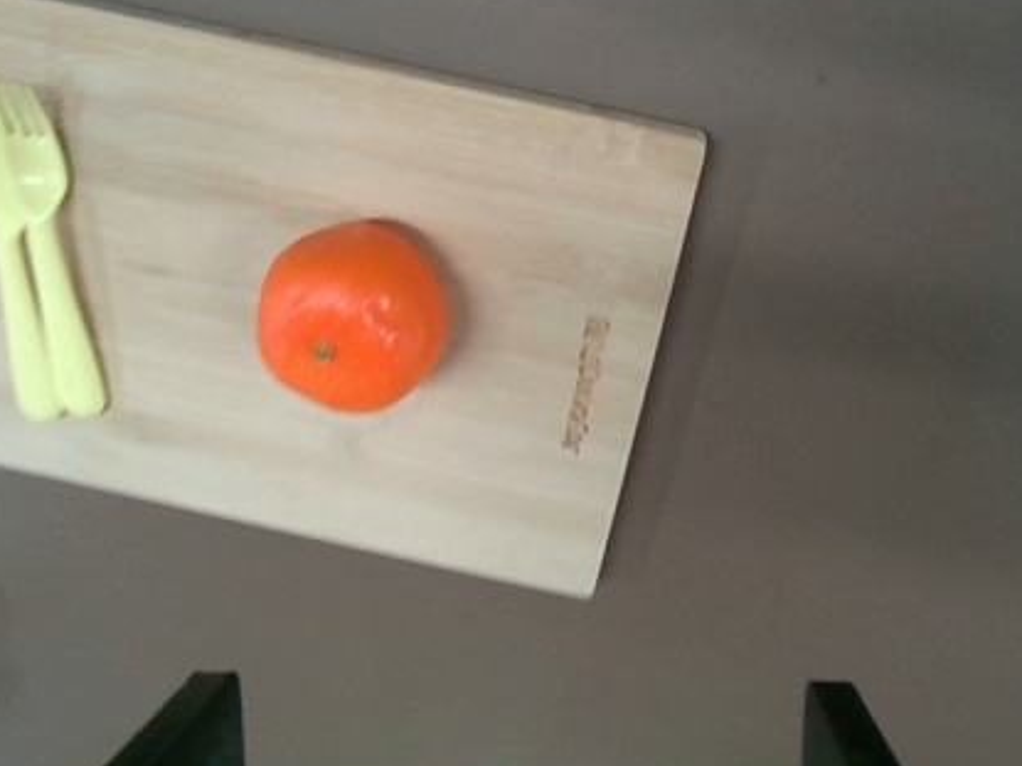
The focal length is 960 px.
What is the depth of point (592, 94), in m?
0.375
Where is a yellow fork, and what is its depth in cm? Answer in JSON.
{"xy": [40, 166], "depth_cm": 39.4}
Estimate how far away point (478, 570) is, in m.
0.483
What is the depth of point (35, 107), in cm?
38.5
